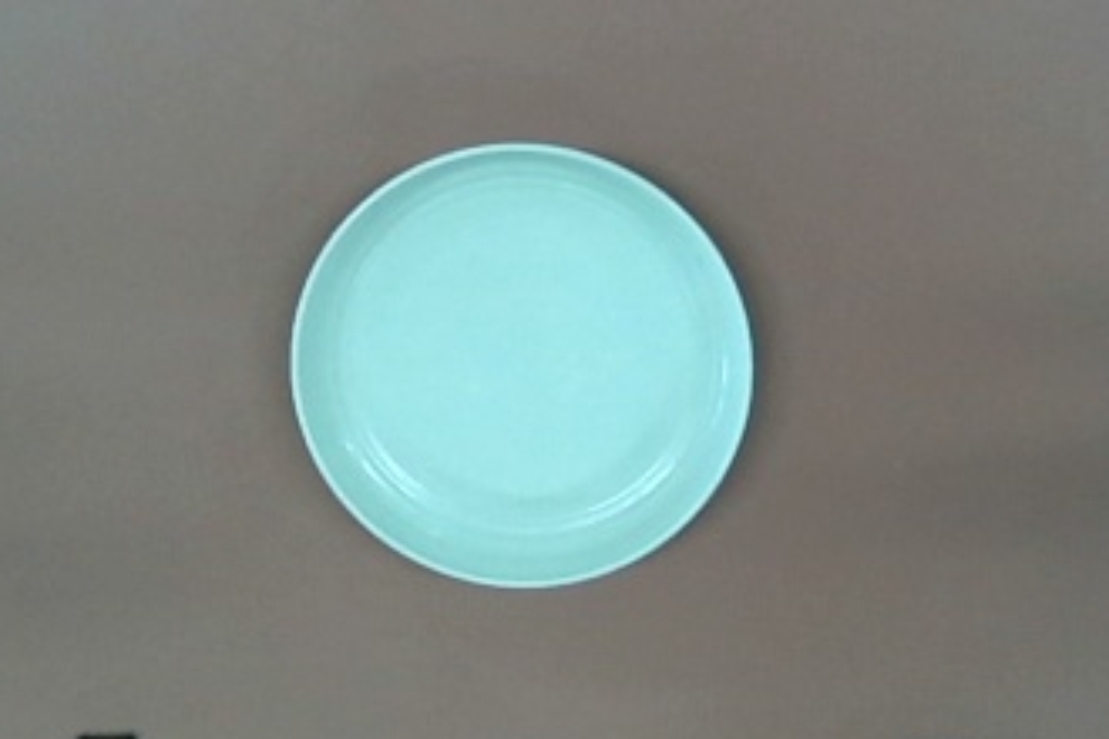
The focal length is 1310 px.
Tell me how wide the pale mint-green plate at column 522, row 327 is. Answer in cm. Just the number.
19.8

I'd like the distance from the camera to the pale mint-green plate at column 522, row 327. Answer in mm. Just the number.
577

